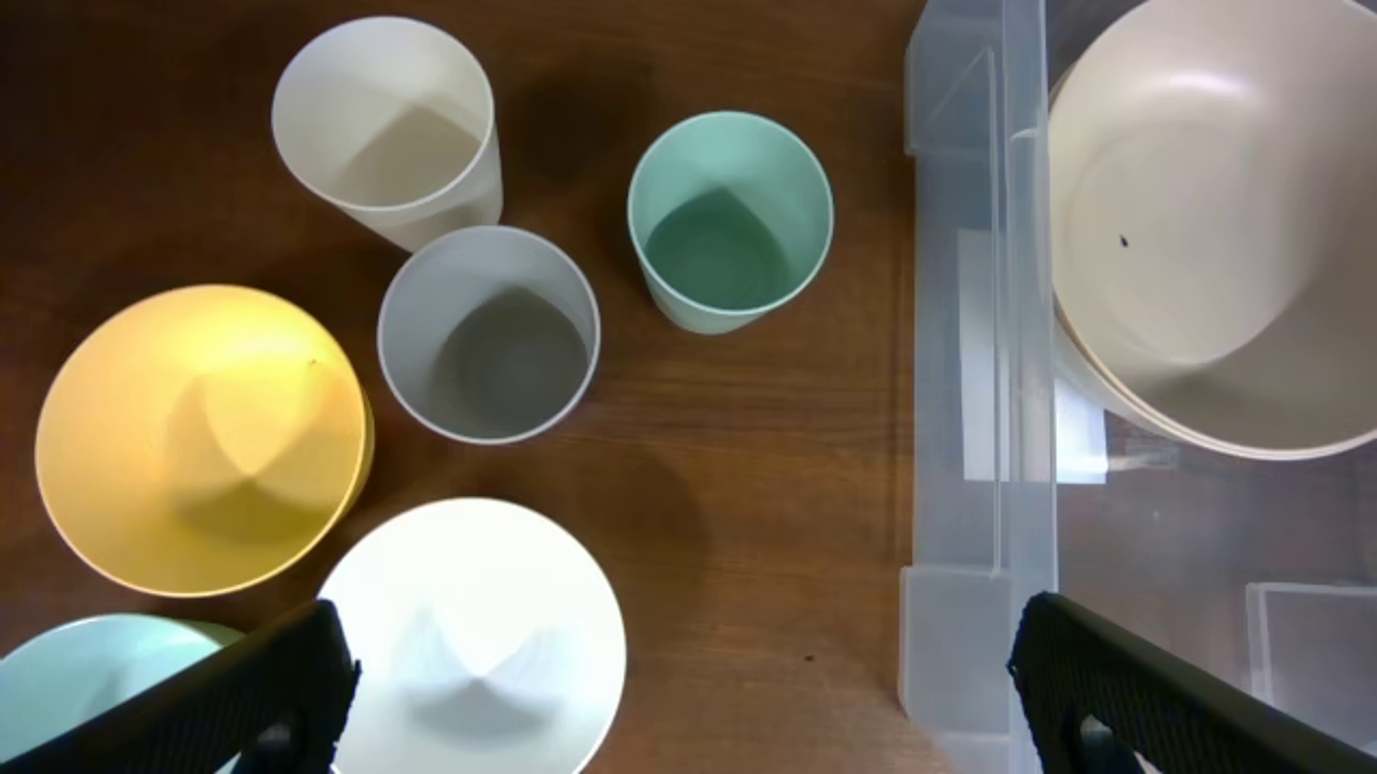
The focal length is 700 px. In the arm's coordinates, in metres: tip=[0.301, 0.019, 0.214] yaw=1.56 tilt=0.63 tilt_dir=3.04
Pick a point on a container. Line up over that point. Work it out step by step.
Container: pixel (1201, 523)
Going straight down, the gripper lands at: (654, 548)
Error right in the picture ≈ 0.267 m
Error up in the picture ≈ 0.014 m
Picture right, in the arm's axes = (cos(yaw), sin(yaw)) = (cos(1.56), sin(1.56)) = (0.011, 1.000)
Picture up, in the arm's axes = (-sin(yaw), cos(yaw)) = (-1.000, 0.011)
Move = error right · picture right + error up · picture up = 0.267 · (0.011, 1.000) + 0.014 · (-1.000, 0.011) = (-0.011, 0.267) m
Target = tip + move = (0.301, 0.019) + (-0.011, 0.267) = (0.290, 0.286) m
Distance to move = √((-0.011)² + 0.267²) = 0.267 m
Already lined up (within 0.02 m)? 0.267 ≥ 0.02, so no
